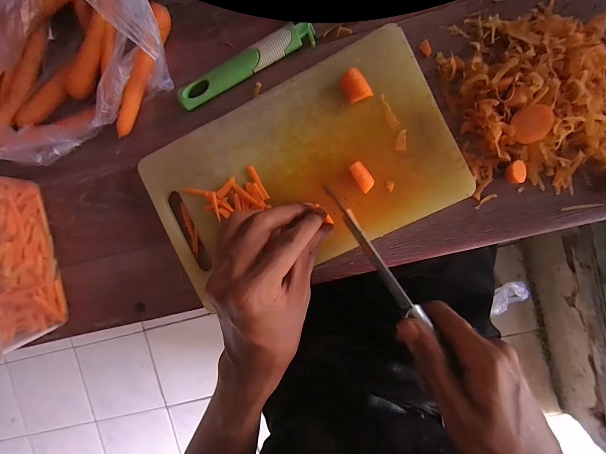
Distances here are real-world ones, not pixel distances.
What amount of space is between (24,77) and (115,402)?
1.355m

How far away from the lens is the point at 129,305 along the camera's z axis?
0.264m

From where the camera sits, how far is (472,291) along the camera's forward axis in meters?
0.336

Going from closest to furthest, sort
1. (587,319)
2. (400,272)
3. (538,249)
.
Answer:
(400,272), (587,319), (538,249)

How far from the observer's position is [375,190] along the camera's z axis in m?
0.227

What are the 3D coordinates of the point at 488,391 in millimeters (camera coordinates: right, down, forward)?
(113, 100, 171)

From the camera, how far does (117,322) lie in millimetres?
265

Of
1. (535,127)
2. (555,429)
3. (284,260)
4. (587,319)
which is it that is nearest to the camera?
(284,260)

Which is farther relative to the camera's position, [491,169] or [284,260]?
[491,169]

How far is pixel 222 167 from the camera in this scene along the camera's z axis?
0.238 m

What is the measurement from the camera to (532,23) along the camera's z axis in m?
0.210

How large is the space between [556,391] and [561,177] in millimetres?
1123

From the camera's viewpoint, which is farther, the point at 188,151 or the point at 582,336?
the point at 582,336

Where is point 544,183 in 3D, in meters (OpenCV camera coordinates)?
(0.189, -0.034, 0.221)

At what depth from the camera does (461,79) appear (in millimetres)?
219

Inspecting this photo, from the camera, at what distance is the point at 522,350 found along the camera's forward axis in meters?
0.969

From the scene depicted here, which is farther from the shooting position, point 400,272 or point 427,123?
point 400,272

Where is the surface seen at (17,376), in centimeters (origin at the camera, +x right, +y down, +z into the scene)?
(-118.2, 62.0, 116.9)

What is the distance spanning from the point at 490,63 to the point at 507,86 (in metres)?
0.026

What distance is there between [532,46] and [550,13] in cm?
3.0

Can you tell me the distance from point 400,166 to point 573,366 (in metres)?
1.046

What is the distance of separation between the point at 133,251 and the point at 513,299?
82.9 centimetres

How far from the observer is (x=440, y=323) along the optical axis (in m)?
0.204
